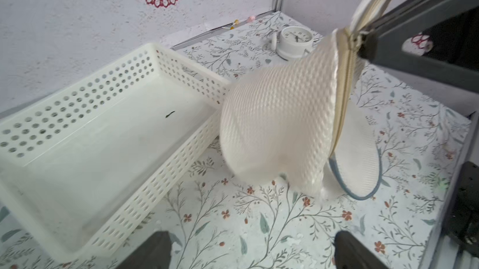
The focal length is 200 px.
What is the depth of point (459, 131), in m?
0.51
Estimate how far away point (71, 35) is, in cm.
44.1
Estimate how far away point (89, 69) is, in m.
0.50
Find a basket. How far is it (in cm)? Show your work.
Pixel: (89, 156)
Edge pixels: (66, 89), (163, 195)
Span in pixels = sqrt((163 - 66)^2 + (195 - 89)^2) = 144 px
Physical span: about 26.1 cm
Depth = focal length * physical span / span in pixels = 200 * 26.1 / 144 = 36.2 cm
